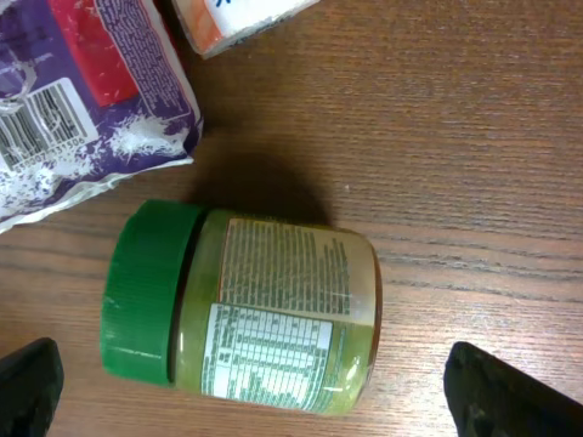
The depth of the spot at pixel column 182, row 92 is 13.2 centimeters.
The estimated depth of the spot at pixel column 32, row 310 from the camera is 18.2 centimeters.
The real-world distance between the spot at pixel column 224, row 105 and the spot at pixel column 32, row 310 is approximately 13.7 centimeters.
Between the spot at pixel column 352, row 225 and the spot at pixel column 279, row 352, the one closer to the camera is the spot at pixel column 279, row 352.
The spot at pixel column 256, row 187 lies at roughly 17.1 centimeters from the camera.
